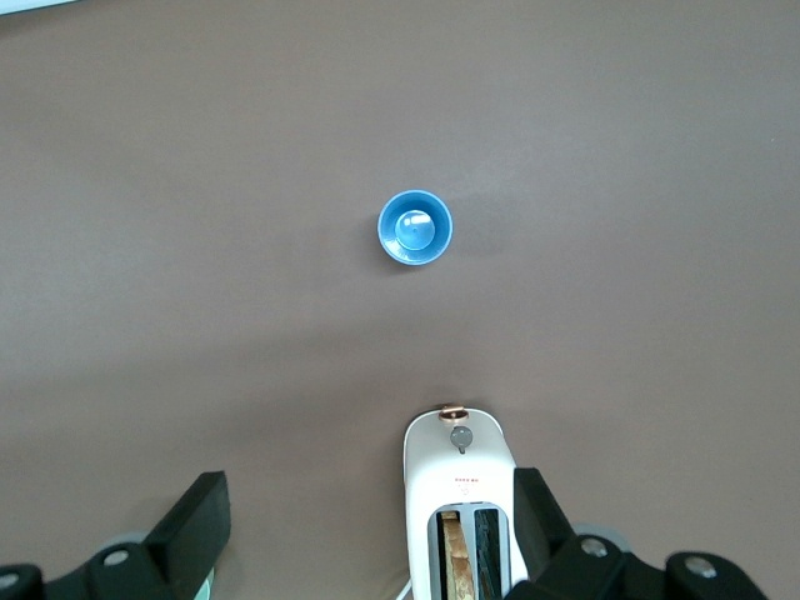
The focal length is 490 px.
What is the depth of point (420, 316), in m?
0.66
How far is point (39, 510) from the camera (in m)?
0.71
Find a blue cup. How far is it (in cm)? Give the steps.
Location: (415, 221)
Edges: (382, 211), (448, 244)
Apparent size = sqrt((448 - 382)**2 + (244 - 211)**2) = 74 px
True size ~ 8.6 cm
Distance = focal length * true size / apparent size = 490 * 8.6 / 74 = 56.9 cm
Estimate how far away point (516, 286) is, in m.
0.65
